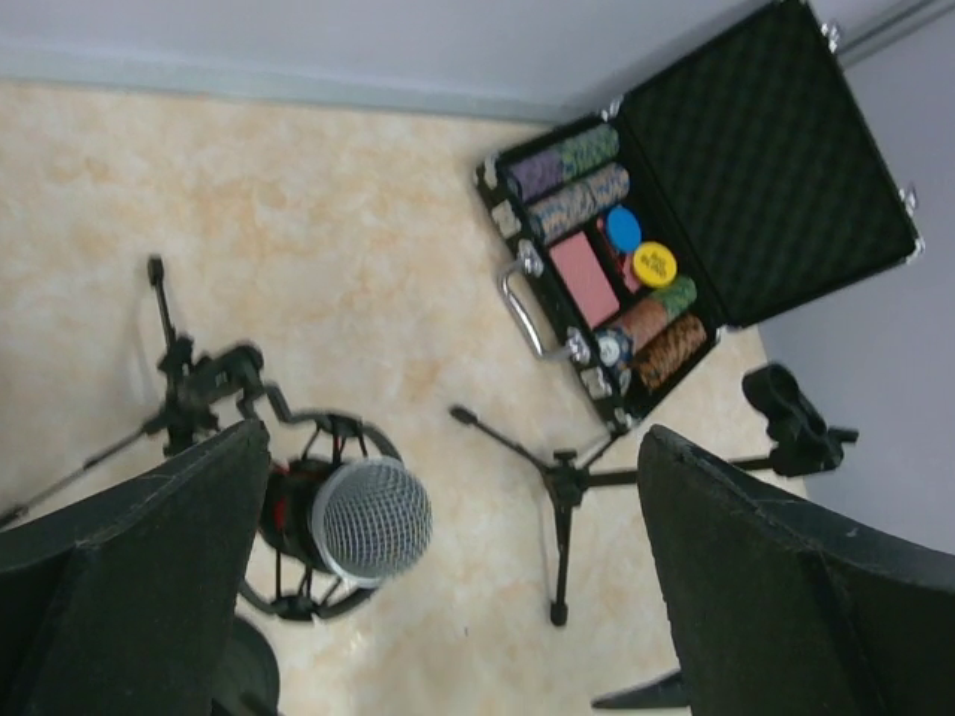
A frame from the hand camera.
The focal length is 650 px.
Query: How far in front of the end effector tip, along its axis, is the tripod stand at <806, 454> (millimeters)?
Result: About 127 millimeters.
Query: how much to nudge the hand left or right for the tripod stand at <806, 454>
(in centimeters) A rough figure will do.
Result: Probably 22 centimeters right.
